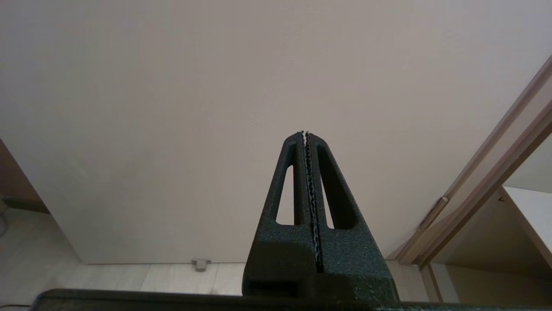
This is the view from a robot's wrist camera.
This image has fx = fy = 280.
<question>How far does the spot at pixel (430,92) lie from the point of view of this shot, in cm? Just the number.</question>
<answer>48.6</answer>
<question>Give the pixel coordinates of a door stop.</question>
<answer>(200,263)</answer>
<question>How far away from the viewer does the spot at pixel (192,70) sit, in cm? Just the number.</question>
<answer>46.8</answer>
